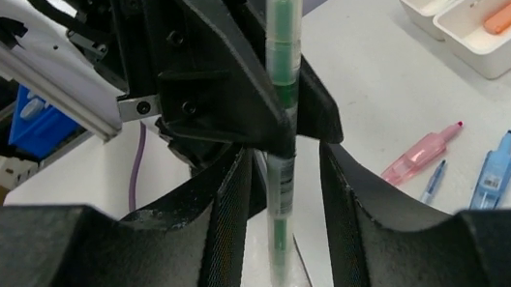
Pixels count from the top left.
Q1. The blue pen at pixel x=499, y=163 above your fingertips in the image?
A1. No.

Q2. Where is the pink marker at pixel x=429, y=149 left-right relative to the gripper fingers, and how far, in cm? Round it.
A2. Roughly 16 centimeters right for the pink marker at pixel x=429, y=149.

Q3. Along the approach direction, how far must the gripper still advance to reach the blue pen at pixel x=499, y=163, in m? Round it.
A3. 0.11 meters more.

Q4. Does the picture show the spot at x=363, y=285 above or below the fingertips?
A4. In the picture, the spot at x=363, y=285 is below the fingertips.

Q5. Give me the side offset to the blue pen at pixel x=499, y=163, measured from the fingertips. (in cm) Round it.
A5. 22 centimeters right.

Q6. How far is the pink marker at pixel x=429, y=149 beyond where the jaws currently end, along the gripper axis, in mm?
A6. The pink marker at pixel x=429, y=149 is 142 millimeters ahead.

